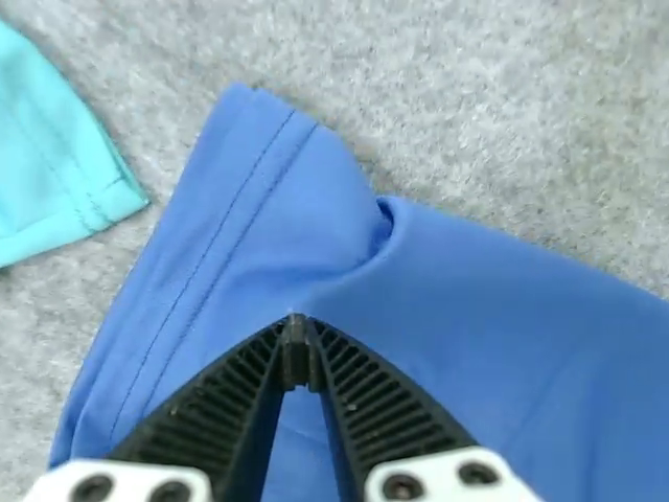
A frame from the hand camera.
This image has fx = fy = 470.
### Please report the distance between the lens and the surface at (643, 133). Use meters.
0.151

### Give me the range from the camera to the surface at (655, 131). Use meters.
0.151

### Depth of the surface at (45, 301) from the viewer, in meters?
0.159

### What's the range from the camera to the surface at (430, 446), in meters?
0.082

### hey which is further back, the surface at (230, 475) or the surface at (41, 300)
surface at (41, 300)

### Estimate the distance that separates the surface at (430, 446) and the surface at (41, 300). Use meters.
0.136

### From this vantage point, how far off is the surface at (431, 333), in meters?
0.156

